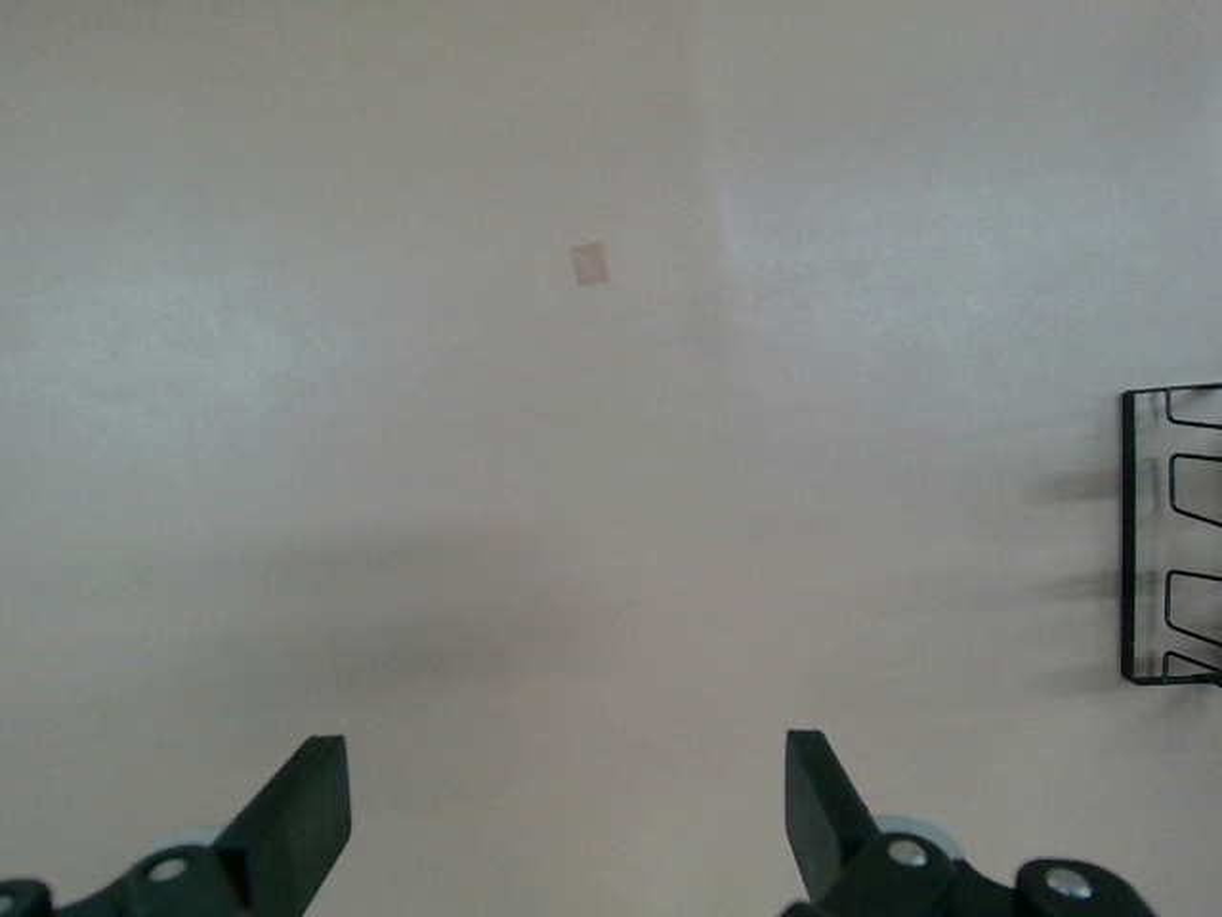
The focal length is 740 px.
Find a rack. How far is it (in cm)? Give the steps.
Position in the image: (1169, 425)
Edges: (1171, 386), (1171, 682)
Size in pixels = 682 - 386 = 296 px
True size: about 22.8 cm
Distance = focal length * true size / size in pixels = 740 * 22.8 / 296 = 57.0 cm
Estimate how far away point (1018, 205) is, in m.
0.540
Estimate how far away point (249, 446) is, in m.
0.578
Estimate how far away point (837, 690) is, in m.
0.580
